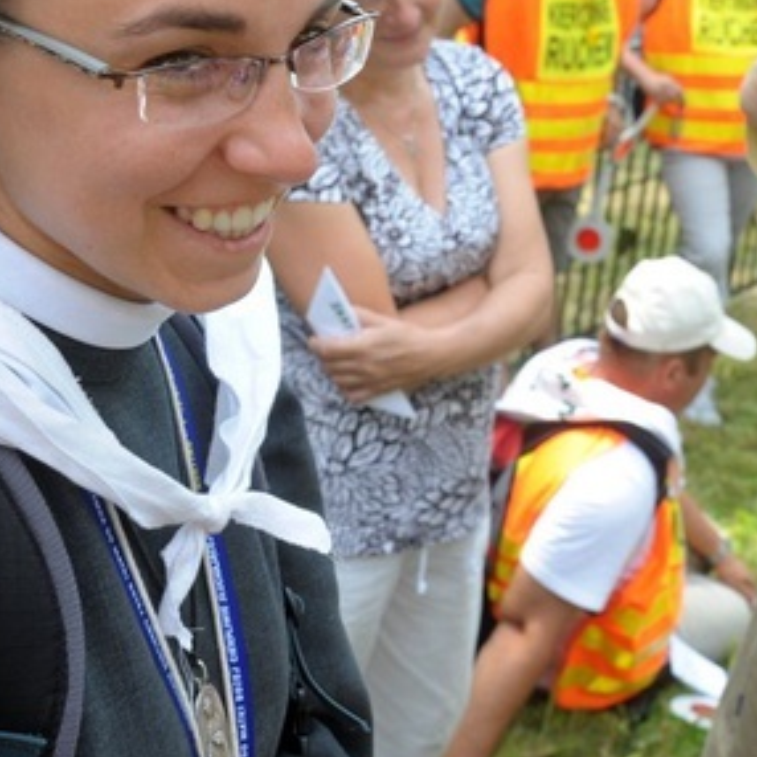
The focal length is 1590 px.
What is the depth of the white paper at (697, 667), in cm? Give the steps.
Edges: (668, 650), (724, 691)
Actual size ≈ 18.3 cm
Apparent size = √((724 - 668)² + (691 - 650)²) = 69 px
Depth = focal length · actual size / apparent size = 1590 · 18.3 / 69 = 421.7 cm
